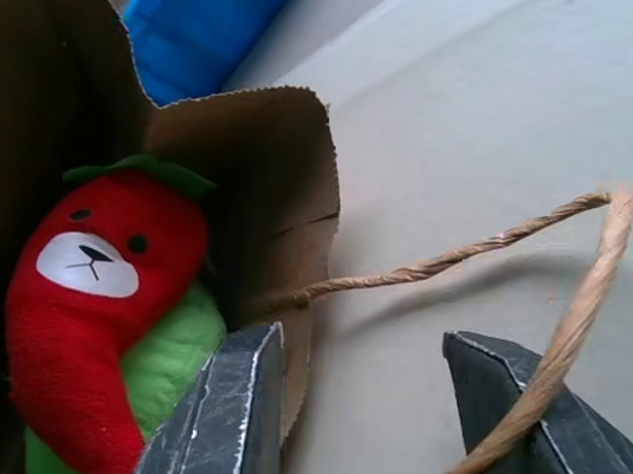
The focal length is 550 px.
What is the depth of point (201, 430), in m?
0.067
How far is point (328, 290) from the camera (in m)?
0.159
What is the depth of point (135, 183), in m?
0.172
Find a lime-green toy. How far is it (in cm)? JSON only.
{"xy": [174, 356], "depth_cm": 16.2}
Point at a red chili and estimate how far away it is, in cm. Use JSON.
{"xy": [88, 316], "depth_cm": 14.7}
